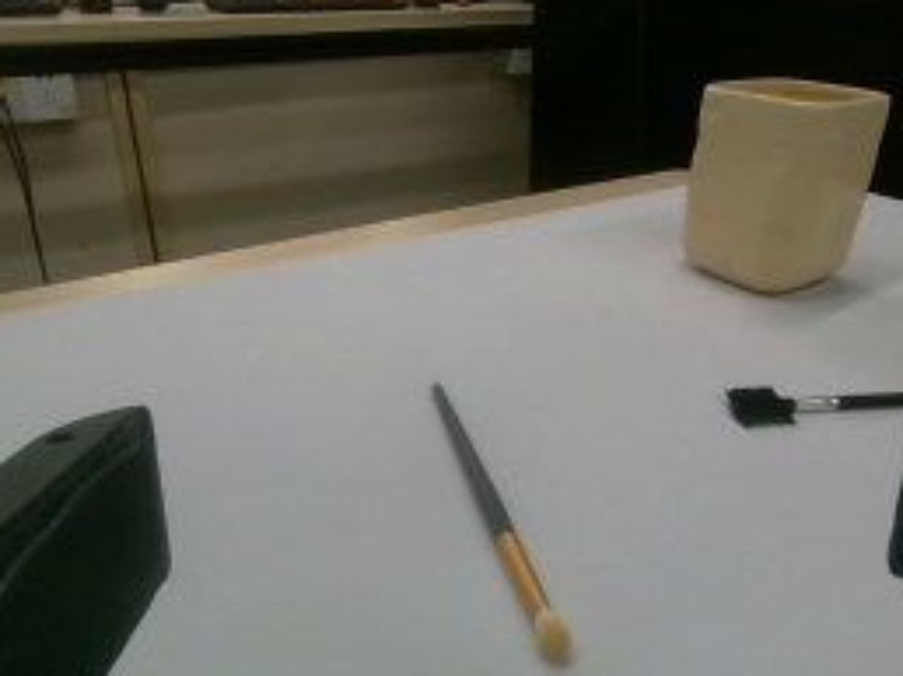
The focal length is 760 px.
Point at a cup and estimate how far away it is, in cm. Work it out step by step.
Position in the image: (789, 127)
Edges: (690, 169), (863, 199)
Size in pixels = √((863 − 690)² + (199 − 169)²) = 176 px
True size ≈ 9.9 cm
Distance = focal length × true size / size in pixels = 760 × 9.9 / 176 = 42.8 cm
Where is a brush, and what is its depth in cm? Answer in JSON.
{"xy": [551, 635], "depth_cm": 21.4}
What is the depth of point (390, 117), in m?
1.702
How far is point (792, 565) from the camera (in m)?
0.250
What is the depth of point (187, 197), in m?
1.513
